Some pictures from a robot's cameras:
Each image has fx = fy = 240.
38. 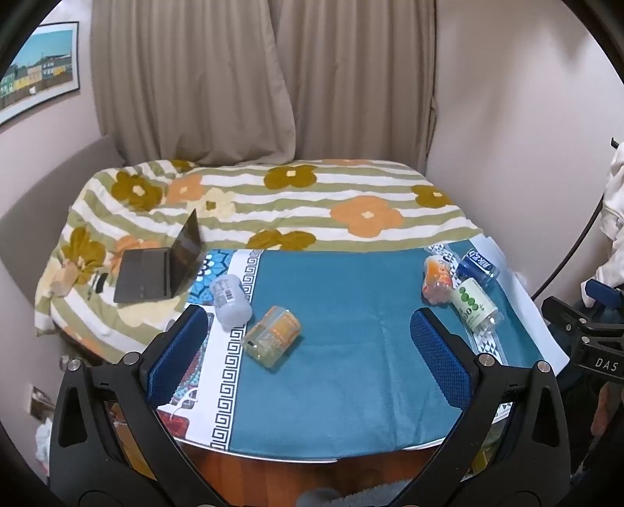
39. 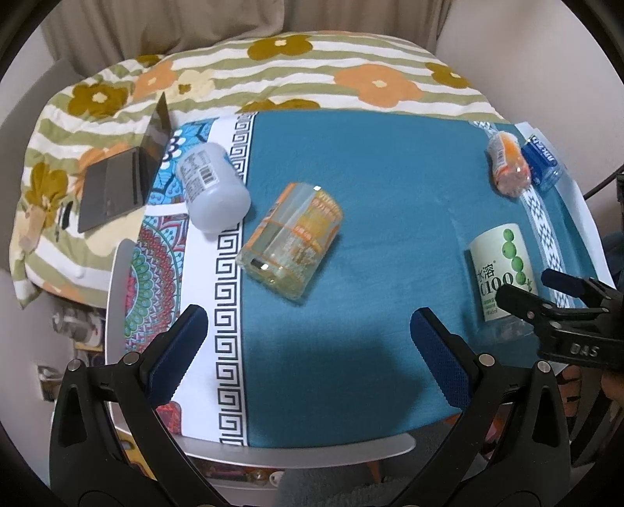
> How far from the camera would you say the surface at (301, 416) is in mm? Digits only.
163
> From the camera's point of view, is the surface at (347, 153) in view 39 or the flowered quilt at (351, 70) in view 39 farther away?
flowered quilt at (351, 70) in view 39
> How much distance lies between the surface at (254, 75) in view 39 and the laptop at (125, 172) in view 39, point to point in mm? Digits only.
524
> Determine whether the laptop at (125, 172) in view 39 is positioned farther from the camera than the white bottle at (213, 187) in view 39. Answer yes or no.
yes
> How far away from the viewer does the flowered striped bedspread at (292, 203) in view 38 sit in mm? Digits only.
1017
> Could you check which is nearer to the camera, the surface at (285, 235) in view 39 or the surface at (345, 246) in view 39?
surface at (285, 235) in view 39
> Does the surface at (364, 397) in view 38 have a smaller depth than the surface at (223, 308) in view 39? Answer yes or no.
no
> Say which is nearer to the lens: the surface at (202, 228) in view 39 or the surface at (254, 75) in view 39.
surface at (202, 228) in view 39
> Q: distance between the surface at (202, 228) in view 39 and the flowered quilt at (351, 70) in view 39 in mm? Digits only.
774
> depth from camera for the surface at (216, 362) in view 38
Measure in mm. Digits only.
323
